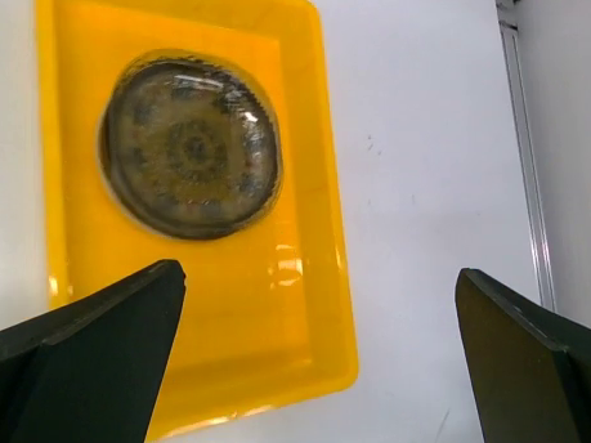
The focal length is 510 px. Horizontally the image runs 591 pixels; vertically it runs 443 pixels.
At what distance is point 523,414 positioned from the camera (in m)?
0.093

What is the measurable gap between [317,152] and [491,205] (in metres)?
0.321

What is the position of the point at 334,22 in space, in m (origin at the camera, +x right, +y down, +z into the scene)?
(0.046, -0.232, 0.585)

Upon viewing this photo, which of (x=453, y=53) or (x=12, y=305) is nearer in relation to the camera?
(x=12, y=305)

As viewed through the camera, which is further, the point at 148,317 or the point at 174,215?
the point at 174,215

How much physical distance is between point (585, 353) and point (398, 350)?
0.504 m

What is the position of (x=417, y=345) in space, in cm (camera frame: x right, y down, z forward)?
(14.2, 14.4, 57.8)

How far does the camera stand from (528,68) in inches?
32.59

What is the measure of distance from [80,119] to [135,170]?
72mm

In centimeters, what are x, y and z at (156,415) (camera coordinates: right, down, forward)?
(-10.3, 14.5, 38.7)

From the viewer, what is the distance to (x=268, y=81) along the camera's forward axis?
1.716ft

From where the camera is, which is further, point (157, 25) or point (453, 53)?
point (453, 53)

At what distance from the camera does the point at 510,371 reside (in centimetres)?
10.0

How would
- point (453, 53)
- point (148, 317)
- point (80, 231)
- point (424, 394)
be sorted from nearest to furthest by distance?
point (148, 317) → point (80, 231) → point (424, 394) → point (453, 53)

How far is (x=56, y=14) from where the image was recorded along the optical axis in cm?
40.7

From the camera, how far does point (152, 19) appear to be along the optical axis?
18.46 inches

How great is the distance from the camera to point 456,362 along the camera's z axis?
0.607 meters

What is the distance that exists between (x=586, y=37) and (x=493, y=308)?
807 millimetres

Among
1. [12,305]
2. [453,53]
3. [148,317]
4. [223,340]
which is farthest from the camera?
[453,53]

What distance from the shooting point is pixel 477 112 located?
700 mm

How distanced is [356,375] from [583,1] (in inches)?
26.88

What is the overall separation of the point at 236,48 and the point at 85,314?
44.8cm

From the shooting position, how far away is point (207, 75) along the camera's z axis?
17.21 inches
